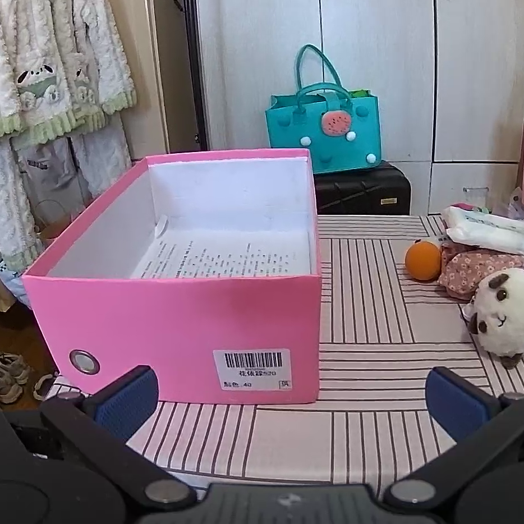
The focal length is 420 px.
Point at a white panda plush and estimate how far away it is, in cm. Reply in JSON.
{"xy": [513, 317], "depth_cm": 28.4}
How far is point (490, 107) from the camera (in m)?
1.169
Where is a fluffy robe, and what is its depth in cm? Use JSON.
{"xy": [38, 50], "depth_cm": 77.9}
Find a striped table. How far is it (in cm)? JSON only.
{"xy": [369, 432], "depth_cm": 26.7}
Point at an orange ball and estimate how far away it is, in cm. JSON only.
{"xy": [423, 261], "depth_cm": 41.0}
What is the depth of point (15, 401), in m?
1.079
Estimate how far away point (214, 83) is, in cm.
112.1
